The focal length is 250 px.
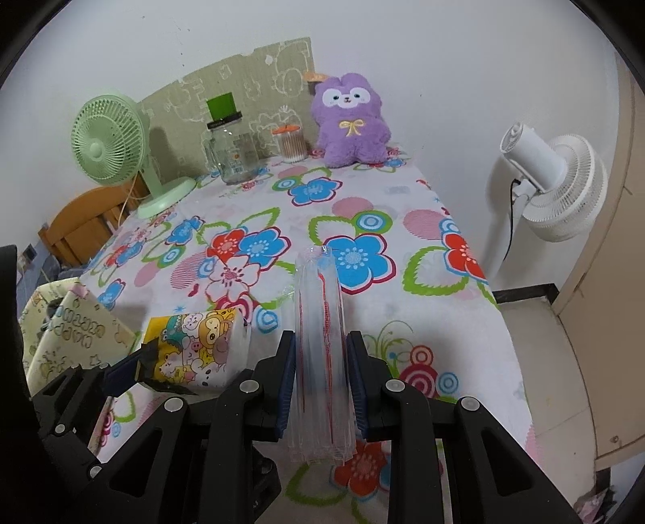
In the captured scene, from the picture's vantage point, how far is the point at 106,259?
37.5 centimetres

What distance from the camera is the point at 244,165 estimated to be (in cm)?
43.6

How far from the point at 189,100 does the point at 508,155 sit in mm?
748

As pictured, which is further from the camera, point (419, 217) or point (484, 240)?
point (484, 240)

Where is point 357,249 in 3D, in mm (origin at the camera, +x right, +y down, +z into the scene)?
(38, -27, 253)

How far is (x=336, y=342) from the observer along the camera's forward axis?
106 mm

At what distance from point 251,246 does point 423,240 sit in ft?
0.647

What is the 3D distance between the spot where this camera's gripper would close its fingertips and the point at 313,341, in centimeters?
2.4

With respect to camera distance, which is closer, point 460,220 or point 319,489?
point 319,489

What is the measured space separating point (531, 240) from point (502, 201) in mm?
278

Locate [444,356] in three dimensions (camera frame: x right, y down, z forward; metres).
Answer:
(0.089, 0.058, 0.156)

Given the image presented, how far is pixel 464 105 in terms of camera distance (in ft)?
1.353

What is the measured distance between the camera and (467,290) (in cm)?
19.2

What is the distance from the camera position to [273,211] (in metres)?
0.342

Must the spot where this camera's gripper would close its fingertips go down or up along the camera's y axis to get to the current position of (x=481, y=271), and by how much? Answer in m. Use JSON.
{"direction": "up", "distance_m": 0.042}

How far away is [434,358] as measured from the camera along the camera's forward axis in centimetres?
15.7

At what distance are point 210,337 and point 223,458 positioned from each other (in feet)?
0.299

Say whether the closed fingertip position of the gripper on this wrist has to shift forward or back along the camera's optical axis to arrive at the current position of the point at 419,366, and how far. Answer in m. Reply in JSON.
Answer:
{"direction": "forward", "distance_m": 0.026}

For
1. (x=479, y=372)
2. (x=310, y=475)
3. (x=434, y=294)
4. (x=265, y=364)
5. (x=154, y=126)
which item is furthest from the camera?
(x=154, y=126)

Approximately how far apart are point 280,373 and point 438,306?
5.93 inches

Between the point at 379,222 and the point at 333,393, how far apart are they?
221 mm

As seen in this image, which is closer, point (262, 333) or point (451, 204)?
point (262, 333)

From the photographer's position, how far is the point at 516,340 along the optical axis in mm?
804

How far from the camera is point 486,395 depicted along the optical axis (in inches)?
5.03

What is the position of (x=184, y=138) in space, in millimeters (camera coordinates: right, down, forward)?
(-355, -362, 507)

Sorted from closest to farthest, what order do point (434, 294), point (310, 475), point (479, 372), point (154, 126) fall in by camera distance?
point (310, 475) → point (479, 372) → point (434, 294) → point (154, 126)

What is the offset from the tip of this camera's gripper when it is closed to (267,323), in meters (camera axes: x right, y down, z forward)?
(-0.046, 0.004, 0.076)
